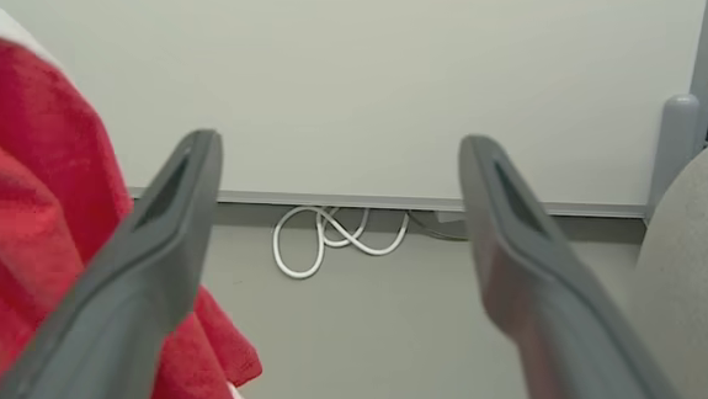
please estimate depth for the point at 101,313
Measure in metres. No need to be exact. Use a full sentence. In this image, the depth of the point at 101,313 is roughly 0.07 m.
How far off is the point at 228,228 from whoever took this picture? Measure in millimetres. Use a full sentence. The z-distance from the camera to the point at 228,228 is 948 mm.
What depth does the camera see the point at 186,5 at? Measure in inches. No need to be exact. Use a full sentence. The distance from the camera to the point at 186,5 is 29 in.
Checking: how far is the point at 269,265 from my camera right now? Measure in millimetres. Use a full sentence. From the lens, the point at 269,265 is about 872 mm away.
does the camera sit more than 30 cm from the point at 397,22 Yes.
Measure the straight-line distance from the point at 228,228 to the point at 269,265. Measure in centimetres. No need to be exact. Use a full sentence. A straight line from the point at 228,228 to the point at 269,265 would be 12 cm long.
